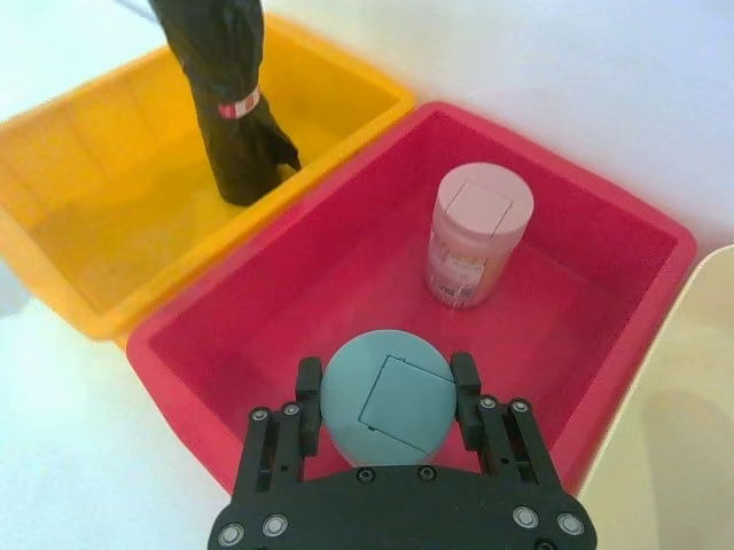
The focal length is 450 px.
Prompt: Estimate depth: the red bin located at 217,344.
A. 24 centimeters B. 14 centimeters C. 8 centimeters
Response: A.

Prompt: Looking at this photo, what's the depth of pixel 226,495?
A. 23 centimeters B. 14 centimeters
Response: A.

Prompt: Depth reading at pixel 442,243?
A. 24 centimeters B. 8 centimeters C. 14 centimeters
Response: A.

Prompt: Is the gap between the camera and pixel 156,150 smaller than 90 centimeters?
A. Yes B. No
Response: A.

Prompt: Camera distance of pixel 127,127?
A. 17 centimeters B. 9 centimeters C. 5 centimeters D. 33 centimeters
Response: D.

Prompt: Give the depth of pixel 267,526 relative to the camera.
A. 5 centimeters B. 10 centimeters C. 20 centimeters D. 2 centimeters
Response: B.

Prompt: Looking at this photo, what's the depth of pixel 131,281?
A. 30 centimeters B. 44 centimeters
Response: A.

